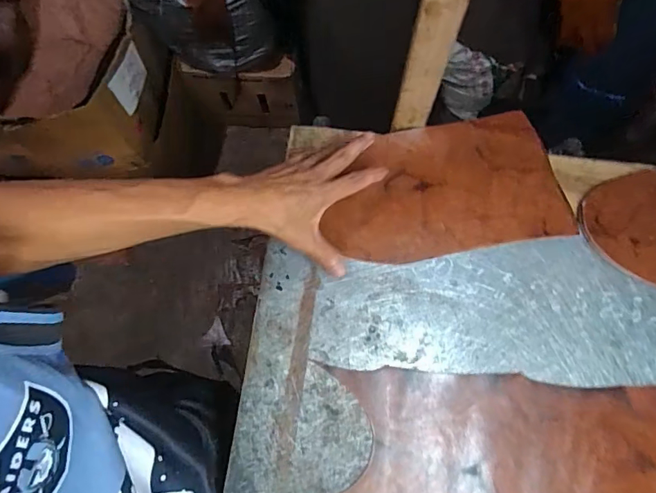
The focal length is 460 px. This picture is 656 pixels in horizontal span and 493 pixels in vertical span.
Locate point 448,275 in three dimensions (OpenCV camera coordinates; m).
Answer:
(0.135, 0.033, 0.513)

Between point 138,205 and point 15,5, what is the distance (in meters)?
1.173

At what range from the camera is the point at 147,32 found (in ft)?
3.980

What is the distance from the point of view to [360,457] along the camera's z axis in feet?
1.500

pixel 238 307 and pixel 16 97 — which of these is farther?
pixel 238 307

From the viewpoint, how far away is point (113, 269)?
1.426 meters

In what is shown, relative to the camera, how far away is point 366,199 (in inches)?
20.46

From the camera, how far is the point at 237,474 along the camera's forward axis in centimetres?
44.6

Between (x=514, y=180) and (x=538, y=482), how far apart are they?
0.325 meters

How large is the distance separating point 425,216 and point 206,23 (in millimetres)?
934

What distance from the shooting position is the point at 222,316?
1397 millimetres

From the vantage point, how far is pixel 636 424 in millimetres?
471

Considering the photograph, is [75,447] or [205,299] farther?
[205,299]

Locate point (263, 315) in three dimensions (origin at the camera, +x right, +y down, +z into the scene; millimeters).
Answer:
(-69, 73, 490)

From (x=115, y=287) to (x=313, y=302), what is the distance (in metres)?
1.111

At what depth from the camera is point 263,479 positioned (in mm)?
446

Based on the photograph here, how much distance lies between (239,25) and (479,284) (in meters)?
0.992

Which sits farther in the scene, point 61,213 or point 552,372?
point 552,372

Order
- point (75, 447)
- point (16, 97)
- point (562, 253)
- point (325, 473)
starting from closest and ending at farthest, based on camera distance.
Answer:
point (75, 447) → point (325, 473) → point (562, 253) → point (16, 97)

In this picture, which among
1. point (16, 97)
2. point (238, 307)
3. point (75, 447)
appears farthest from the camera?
point (238, 307)

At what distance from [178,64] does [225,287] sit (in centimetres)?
65.7

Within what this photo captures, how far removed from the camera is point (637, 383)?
48.5 cm

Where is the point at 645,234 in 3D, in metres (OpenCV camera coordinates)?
(0.369, -0.014, 0.528)
